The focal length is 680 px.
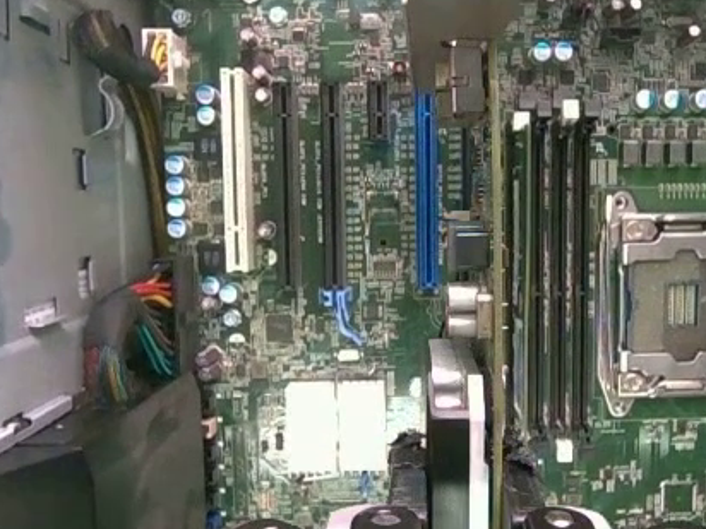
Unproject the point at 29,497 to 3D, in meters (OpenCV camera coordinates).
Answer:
(-0.084, 0.061, 0.186)

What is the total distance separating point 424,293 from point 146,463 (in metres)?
0.13

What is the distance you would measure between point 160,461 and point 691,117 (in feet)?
0.85

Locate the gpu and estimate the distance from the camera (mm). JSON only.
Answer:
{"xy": [458, 425], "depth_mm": 129}

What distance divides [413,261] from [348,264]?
0.095 feet

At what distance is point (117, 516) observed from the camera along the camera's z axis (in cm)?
21.4

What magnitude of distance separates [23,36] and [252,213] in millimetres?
115

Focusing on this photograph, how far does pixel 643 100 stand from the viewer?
0.28 metres

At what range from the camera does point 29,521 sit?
18.7cm

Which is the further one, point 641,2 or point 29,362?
point 641,2

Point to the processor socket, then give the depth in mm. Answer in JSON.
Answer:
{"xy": [684, 293], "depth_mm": 291}

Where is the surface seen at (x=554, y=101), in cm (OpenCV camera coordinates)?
(8.8, -7.2, 28.8)

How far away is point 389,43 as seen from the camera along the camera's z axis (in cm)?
29.4

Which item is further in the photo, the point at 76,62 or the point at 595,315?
the point at 595,315

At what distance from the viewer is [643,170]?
0.29 meters

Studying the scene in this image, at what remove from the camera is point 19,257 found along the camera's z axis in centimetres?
21.2

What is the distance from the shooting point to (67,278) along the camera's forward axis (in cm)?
24.0

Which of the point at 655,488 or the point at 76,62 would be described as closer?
the point at 76,62

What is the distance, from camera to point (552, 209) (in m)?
0.29
